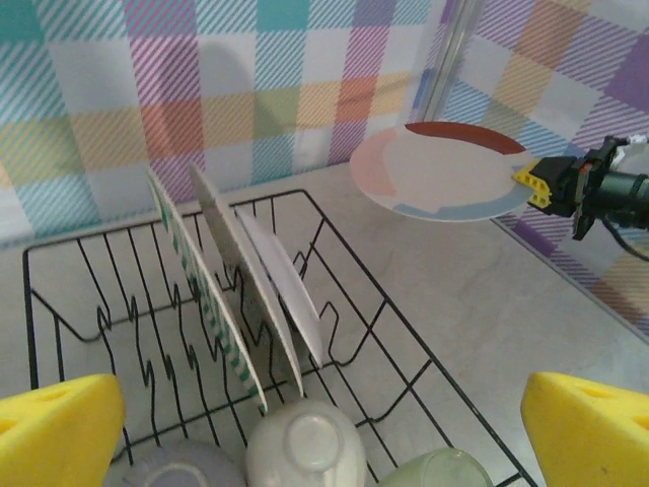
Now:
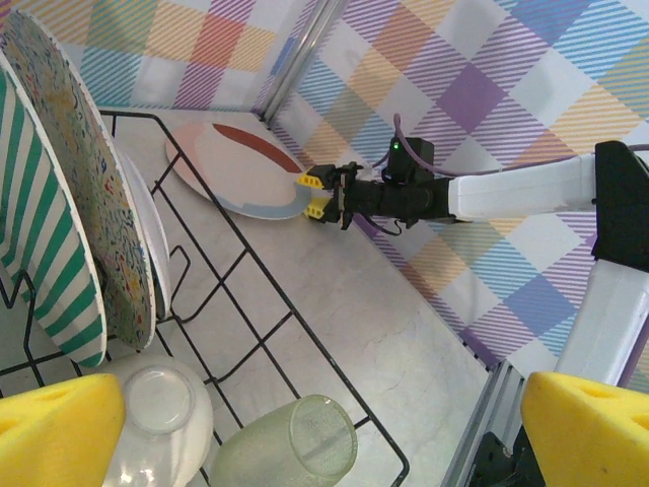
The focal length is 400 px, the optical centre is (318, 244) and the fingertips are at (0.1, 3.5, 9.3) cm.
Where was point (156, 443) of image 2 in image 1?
[313, 481]
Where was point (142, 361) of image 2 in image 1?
[301, 407]
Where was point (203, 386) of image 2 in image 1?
[353, 429]
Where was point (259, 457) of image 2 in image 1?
out of view
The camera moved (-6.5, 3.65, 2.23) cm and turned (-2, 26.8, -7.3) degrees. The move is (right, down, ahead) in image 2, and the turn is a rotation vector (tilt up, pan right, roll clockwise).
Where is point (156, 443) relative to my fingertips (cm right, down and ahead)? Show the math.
Match in image 1: (313, 481)
Lens distortion: small
Corrected for the turn = (313, 481) rotated by (2, -26.8, 7.3) degrees = (77, 479)
Disparity in x = 77 - 156 = -79 px
Pixels from centre = 77 - 318 = -241 px
Depth = (focal length * move right - pixels from centre * move ahead) / disparity = (400 * (-6.5) - (-241) * 2.23) / (-79) = (-2600 - (-537.43)) / (-79) = -2062.57 / (-79) = 26.1 cm
Right of the camera: about -10.7 cm
Down from the camera: about 13.2 cm
From the fingertips = (right, down, depth) - fingertips = (-10.7, 13.2, 26.1) - (0.1, 3.5, 9.3) = (-10.8, 9.7, 16.8) cm
Between the fingers? no
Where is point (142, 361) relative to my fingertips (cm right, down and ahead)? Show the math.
Match in image 1: (301, 407)
Lens distortion: small
Corrected for the turn = (301, 407) rotated by (2, -26.8, 7.3) degrees = (72, 398)
Disparity in x = 72 - 142 = -70 px
Pixels from centre = 72 - 318 = -246 px
Depth = (focal length * move right - pixels from centre * move ahead) / disparity = (400 * (-6.5) - (-246) * 2.23) / (-70) = (-2600 - (-548.58)) / (-70) = -2051.42 / (-70) = 29.3 cm
Right of the camera = (x - centre x) * depth / focal length = (142 - 318) * 29.3 / 400 = -12.9 cm
Down from the camera = (y - centre y) * depth / focal length = (361 - 244) * 29.3 / 400 = 8.6 cm
From the fingertips = (right, down, depth) - fingertips = (-12.9, 8.6, 29.3) - (0.1, 3.5, 9.3) = (-13.0, 5.1, 20.0) cm
Between the fingers? no
